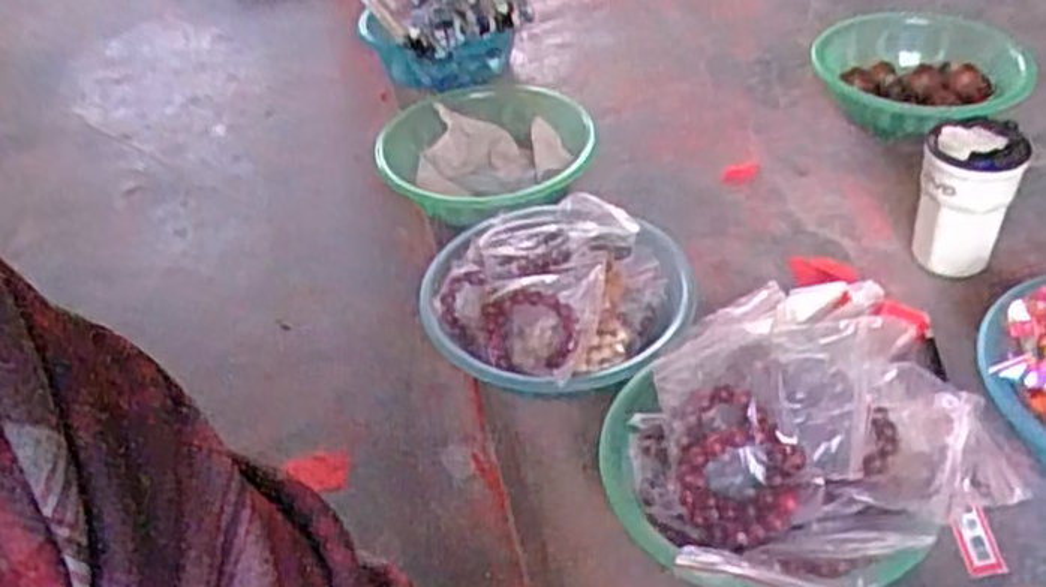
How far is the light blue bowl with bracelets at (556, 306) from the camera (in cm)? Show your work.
Opposite edges: (418, 294), (695, 294)
Real span: about 25.0 cm
Span in the image = 695 - 418 = 277 px
Focal length: about 990 px
Depth = focal length * real span / span in the image = 990 * 25.0 / 277 = 89.4 cm
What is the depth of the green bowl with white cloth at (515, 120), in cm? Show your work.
Opposite edges: (379, 175), (590, 115)
Real span: about 24.7 cm
Span in the image = sqrt((590 - 379)^2 + (175 - 115)^2) = 219 px
Depth = focal length * real span / span in the image = 990 * 24.7 / 219 = 111.7 cm
